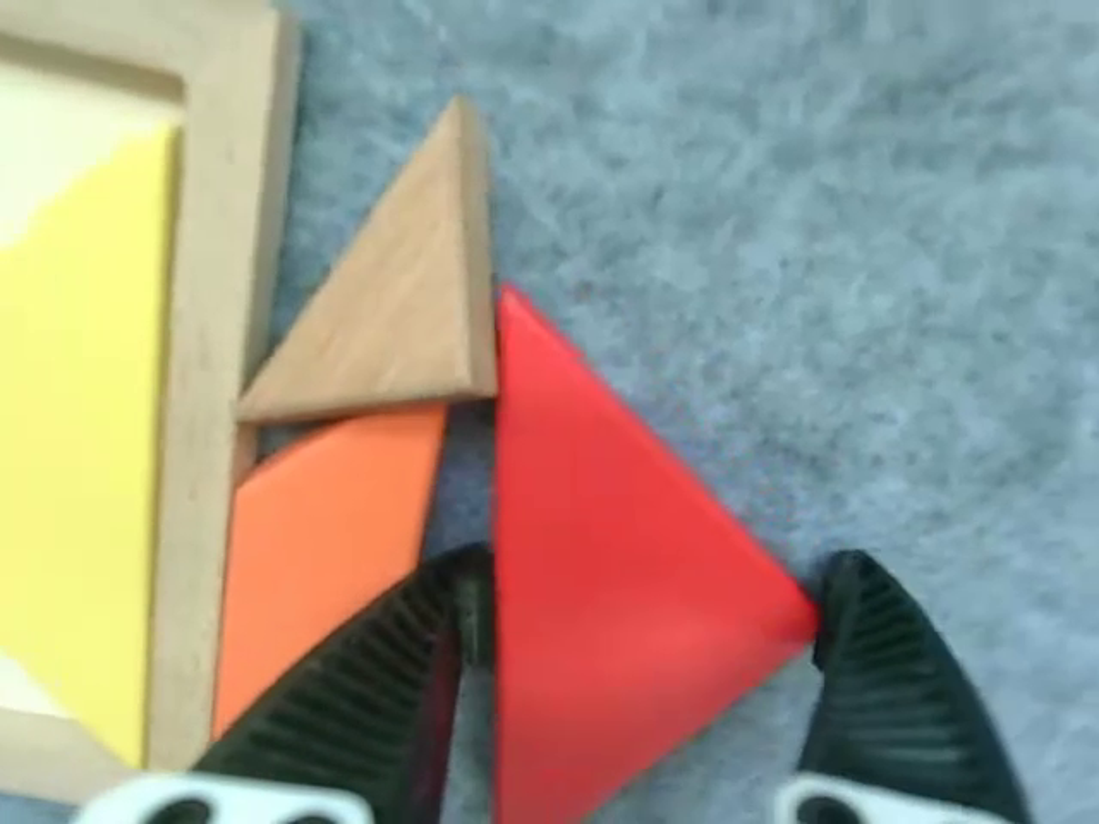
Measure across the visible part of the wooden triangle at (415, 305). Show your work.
Real size ≈ 2.1 cm
Edges: (342, 253), (495, 361)
Size in pixels = sqrt((495 - 342)^2 + (361 - 253)^2) = 187 px
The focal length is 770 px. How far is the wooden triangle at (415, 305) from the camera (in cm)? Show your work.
Depth = focal length * real size / size in pixels = 770 * 2.1 / 187 = 8.6 cm
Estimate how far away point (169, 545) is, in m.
0.104
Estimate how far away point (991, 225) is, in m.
0.095
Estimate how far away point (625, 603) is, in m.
0.104
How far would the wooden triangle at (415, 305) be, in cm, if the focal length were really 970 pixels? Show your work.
Depth = focal length * real size / size in pixels = 970 * 2.1 / 187 = 10.9 cm
